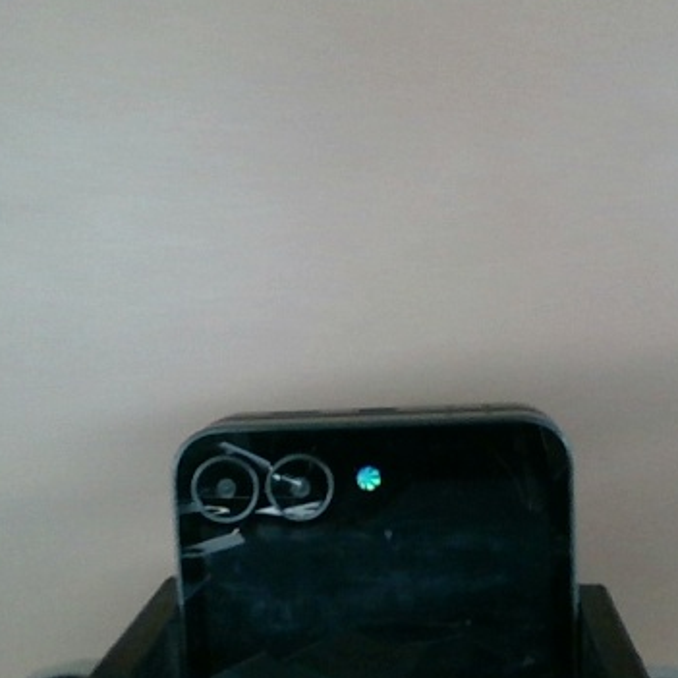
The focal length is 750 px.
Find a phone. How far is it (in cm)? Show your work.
Location: (377, 584)
Endpoints: (181, 604), (575, 592)
Apparent span = sqrt((575 - 181)^2 + (604 - 592)^2) = 394 px
Actual span ≈ 7.2 cm
Distance = focal length * actual span / apparent span = 750 * 7.2 / 394 = 13.7 cm
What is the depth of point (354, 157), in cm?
25.8
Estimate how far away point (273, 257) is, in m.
0.253
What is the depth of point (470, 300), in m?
0.266
